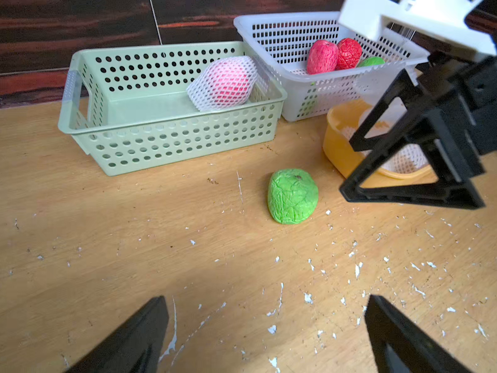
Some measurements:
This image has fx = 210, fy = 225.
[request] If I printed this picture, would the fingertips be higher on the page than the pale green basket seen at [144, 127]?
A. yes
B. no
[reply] B.
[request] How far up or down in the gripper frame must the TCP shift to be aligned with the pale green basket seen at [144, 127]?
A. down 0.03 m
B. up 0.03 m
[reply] B.
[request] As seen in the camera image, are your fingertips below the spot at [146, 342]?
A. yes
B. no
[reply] B.
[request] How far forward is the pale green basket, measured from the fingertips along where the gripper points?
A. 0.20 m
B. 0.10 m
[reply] A.
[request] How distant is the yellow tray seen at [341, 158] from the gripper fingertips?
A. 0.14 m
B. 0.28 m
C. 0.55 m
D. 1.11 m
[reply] B.
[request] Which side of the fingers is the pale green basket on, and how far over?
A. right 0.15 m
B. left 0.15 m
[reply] B.
